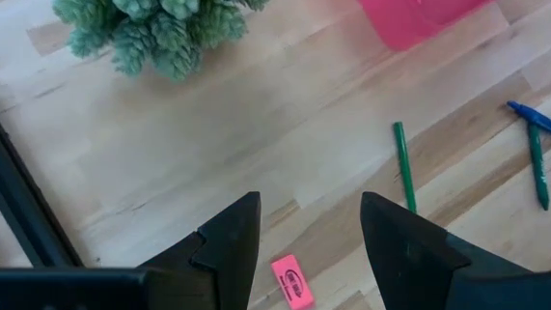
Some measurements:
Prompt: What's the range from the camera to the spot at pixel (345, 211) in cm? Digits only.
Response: 28.2

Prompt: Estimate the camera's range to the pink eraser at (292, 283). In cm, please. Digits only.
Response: 26.7

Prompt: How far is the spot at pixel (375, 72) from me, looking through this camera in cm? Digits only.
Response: 29.9

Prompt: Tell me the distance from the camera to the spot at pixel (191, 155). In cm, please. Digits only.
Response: 27.1

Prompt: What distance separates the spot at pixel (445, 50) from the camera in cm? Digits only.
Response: 31.0

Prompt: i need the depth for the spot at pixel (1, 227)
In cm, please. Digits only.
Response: 24.8

